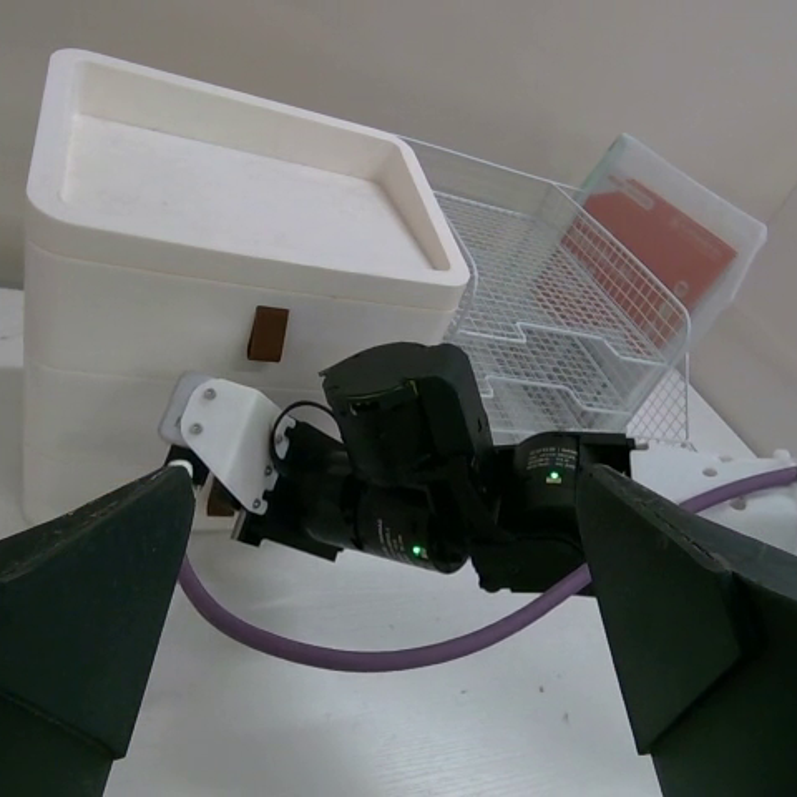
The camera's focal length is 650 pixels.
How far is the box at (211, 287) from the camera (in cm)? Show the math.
Actual span ≈ 26.3 cm
Endpoints: (26, 285), (464, 291)
Span in pixels = √((464 − 26)² + (291 − 285)²) = 438 px
Distance from the camera = focal length × actual span / span in pixels = 650 × 26.3 / 438 = 39.0 cm
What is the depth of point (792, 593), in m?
0.072
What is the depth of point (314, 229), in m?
0.446
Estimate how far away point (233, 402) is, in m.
0.354
